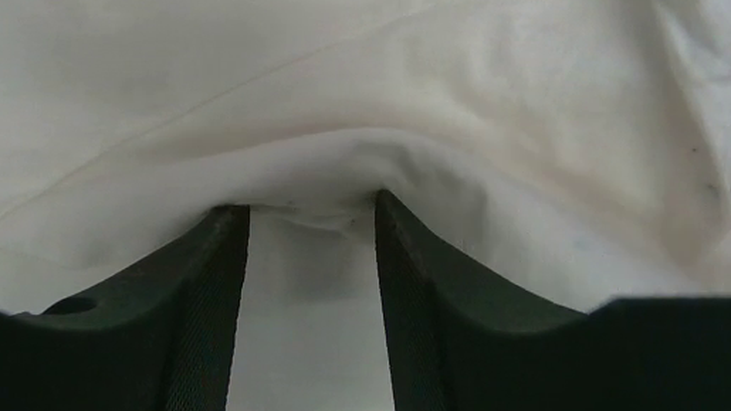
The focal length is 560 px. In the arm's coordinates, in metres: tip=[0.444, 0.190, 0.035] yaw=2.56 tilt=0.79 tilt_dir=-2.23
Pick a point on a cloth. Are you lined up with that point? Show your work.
Cloth: pixel (322, 13)
Where the gripper would land if lowered straight down: (309, 201)
Offset right in the picture ≈ 0.004 m
Offset up in the picture ≈ 0.052 m
Picture right, in the arm's axes = (cos(yaw), sin(yaw)) = (cos(2.56), sin(2.56)) = (-0.836, 0.549)
Picture up, in the arm's axes = (-sin(yaw), cos(yaw)) = (-0.549, -0.836)
Move = offset right · picture right + offset up · picture up = 0.004 · (-0.836, 0.549) + 0.052 · (-0.549, -0.836) = (-0.032, -0.041) m
Goal = tip + move = (0.444, 0.190) + (-0.032, -0.041) = (0.412, 0.149) m
Distance to move = √((-0.032)² + (-0.041)²) = 0.052 m
Lined up (within 0.02 m)? 0.052 ≥ 0.02, so no
